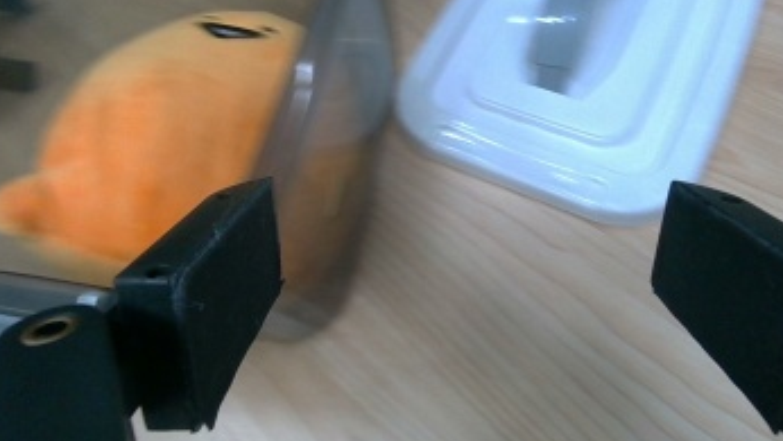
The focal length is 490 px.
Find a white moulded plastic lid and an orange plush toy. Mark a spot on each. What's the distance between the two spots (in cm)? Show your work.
White moulded plastic lid: at (587, 145), depth: about 25.7 cm
Orange plush toy: at (166, 114), depth: about 16.8 cm
Difference across the image: about 17.5 cm
Depth difference = 25.7 - 16.8 = 8.9 cm
Distance = sqrt(difference across the image^2 + depth difference^2) = sqrt(17.5^2 + 8.9^2) = 19.6 cm
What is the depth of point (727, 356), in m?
0.08
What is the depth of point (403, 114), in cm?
28.1
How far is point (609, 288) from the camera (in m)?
0.23
